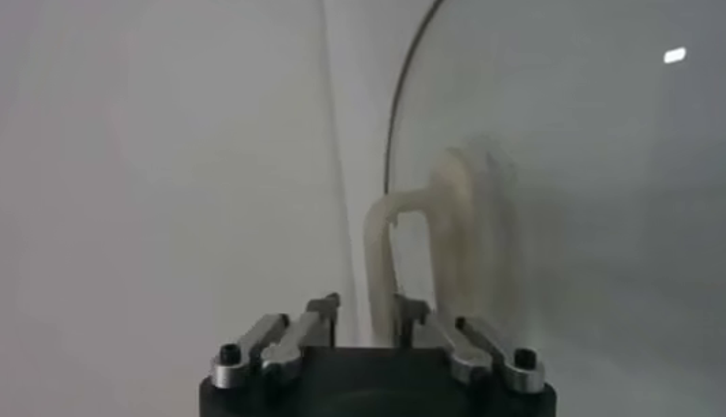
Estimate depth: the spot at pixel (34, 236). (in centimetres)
around 39.8cm
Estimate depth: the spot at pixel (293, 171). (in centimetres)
around 45.3cm
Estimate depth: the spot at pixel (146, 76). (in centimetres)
around 41.0cm
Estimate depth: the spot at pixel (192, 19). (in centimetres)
around 41.7cm
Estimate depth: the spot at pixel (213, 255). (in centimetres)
around 44.0cm
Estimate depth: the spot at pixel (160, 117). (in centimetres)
around 41.7cm
